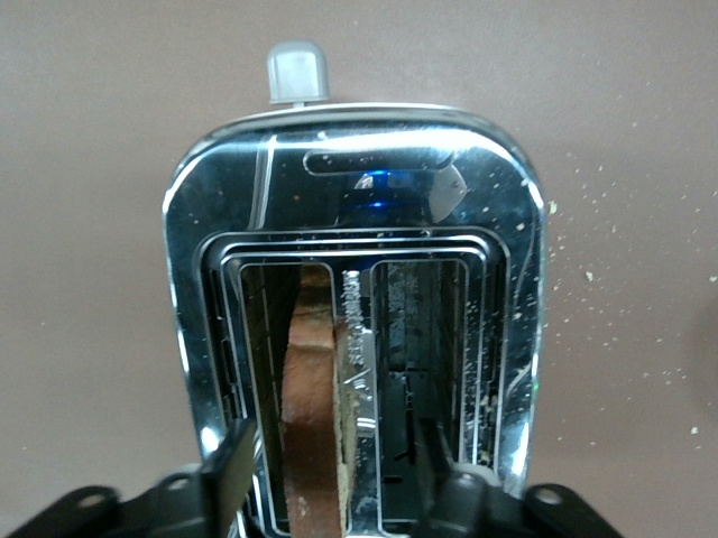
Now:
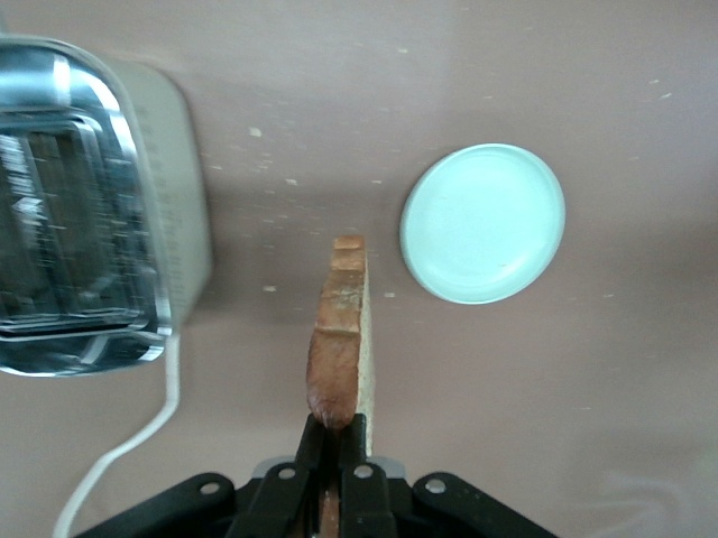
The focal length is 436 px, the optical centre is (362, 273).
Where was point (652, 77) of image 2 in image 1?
out of view
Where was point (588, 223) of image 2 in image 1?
out of view
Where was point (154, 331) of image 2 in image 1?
out of view
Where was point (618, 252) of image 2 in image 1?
out of view
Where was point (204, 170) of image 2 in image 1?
hidden
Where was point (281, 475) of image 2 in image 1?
on the gripper
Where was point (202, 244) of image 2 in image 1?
hidden
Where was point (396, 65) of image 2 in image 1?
out of view
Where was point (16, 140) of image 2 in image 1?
[359, 277]
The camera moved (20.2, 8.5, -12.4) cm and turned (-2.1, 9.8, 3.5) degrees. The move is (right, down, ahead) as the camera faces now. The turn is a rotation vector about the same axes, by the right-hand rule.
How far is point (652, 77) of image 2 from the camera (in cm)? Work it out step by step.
Match in image 1: out of view, so can't triangulate
Depth by eye ≈ 50.8 cm
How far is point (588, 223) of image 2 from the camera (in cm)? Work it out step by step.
Match in image 1: out of view, so can't triangulate
Depth by eye ≈ 56.4 cm
